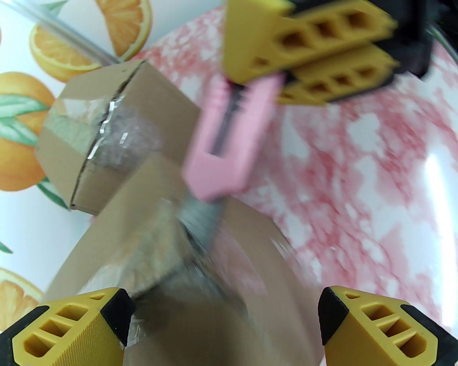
Under 98 mm from my fingertips to the pink utility knife located at (229,143)? Answer yes or no.
=> Yes.
